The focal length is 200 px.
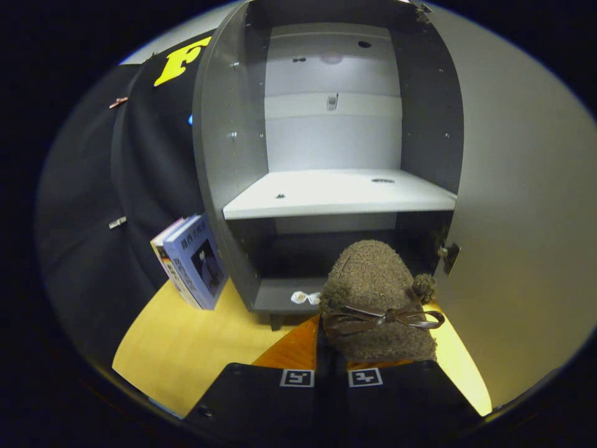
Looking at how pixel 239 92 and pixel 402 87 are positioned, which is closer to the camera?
pixel 239 92

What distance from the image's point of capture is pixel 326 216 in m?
0.515

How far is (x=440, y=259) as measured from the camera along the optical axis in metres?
0.270

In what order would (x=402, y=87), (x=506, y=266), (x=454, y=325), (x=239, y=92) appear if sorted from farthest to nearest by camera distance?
(x=402, y=87) → (x=239, y=92) → (x=454, y=325) → (x=506, y=266)

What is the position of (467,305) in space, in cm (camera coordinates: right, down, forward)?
(23.3, 13.2, 19.1)

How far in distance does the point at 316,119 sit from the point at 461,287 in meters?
0.498

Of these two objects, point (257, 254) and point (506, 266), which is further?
point (257, 254)

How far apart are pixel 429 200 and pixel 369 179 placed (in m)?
0.146

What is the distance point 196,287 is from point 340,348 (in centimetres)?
41.6

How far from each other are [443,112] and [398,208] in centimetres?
21.7

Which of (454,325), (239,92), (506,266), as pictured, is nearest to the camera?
(506,266)

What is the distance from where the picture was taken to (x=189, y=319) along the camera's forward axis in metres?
0.405

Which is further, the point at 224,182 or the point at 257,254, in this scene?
the point at 257,254

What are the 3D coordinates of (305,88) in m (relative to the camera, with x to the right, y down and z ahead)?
(-0.002, -0.379, 0.393)

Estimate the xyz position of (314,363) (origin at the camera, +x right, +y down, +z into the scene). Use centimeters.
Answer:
(0.4, 7.6, 7.5)

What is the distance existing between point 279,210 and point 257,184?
15.8 centimetres

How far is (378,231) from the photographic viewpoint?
0.509 m

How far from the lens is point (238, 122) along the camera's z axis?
0.286 m

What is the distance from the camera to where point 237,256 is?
283mm

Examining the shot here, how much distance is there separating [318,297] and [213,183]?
251 millimetres

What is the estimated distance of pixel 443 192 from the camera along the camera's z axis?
261 millimetres

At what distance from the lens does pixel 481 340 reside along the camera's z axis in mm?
142

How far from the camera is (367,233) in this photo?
1.668 feet
